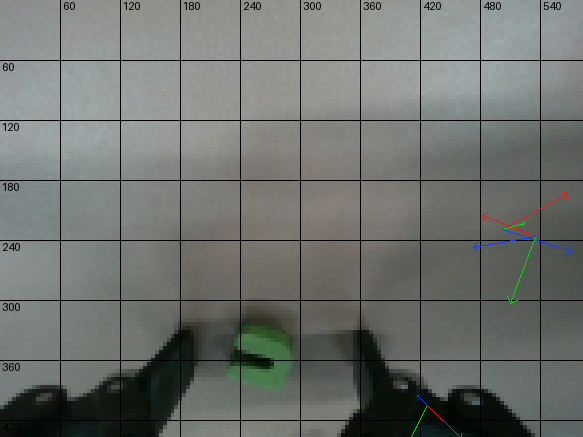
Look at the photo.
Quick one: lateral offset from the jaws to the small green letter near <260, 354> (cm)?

left by 0.4

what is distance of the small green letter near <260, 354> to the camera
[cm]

15.1

